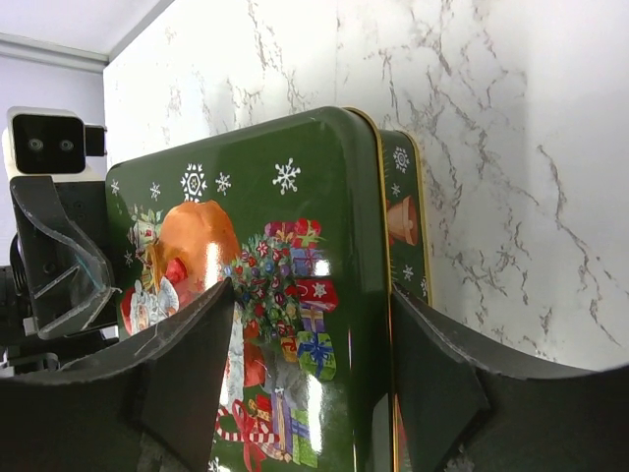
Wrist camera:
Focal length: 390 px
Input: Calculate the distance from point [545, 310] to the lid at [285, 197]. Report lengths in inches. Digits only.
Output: 4.1
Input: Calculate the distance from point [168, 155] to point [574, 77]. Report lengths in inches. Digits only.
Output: 6.6
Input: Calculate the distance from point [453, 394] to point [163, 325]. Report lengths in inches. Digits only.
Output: 2.8
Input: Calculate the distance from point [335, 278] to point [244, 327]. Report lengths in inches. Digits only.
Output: 2.0
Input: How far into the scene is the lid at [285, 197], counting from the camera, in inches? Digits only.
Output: 5.4
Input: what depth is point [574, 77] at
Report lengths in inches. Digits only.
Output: 5.0
